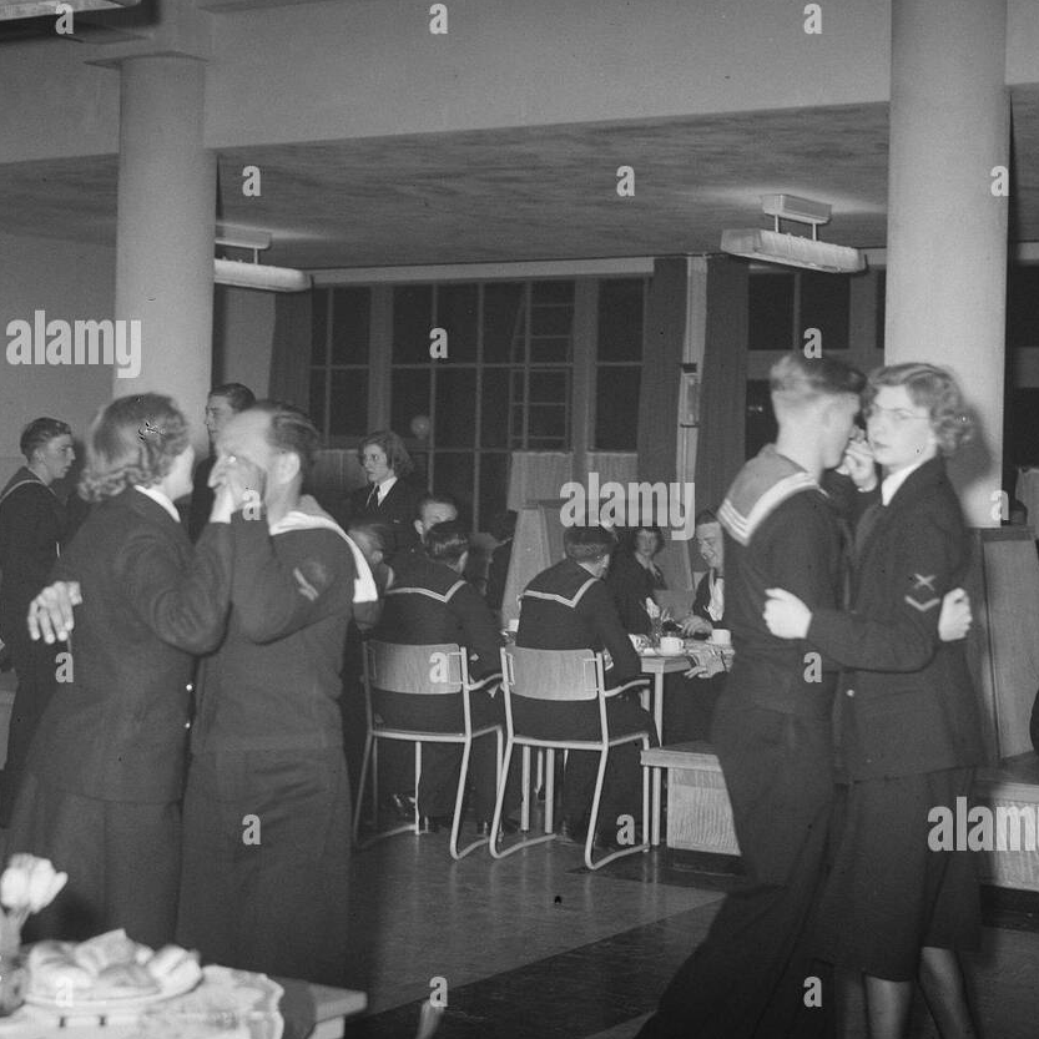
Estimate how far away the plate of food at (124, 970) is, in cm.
243.6
